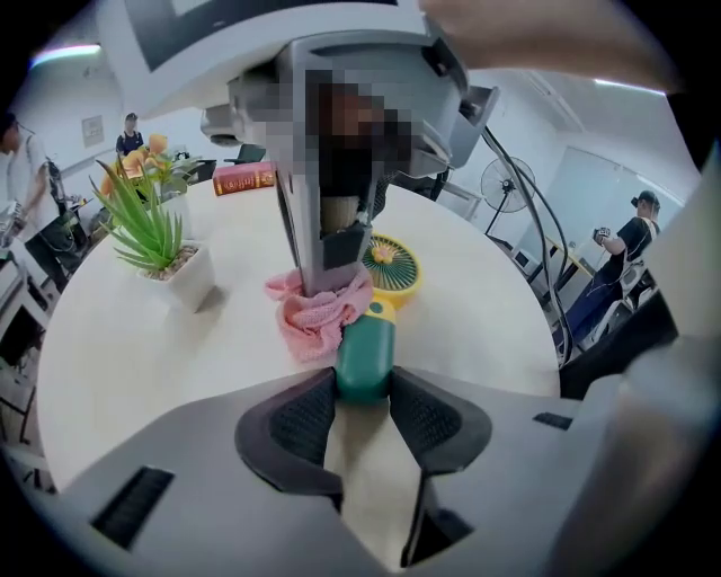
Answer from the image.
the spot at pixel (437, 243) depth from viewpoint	29.8 cm
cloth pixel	(317, 317)
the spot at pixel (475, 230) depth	42.8 cm
